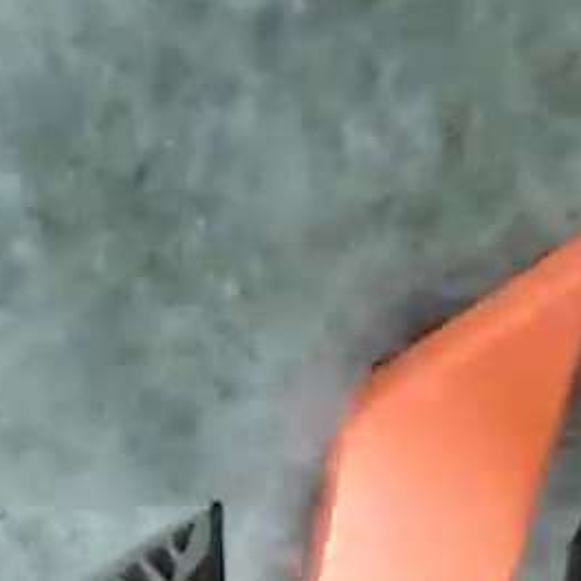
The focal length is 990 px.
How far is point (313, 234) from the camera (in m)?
0.11
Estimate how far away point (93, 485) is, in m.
0.12
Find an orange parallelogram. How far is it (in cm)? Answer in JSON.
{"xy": [447, 465], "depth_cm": 11.3}
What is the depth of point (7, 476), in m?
0.12
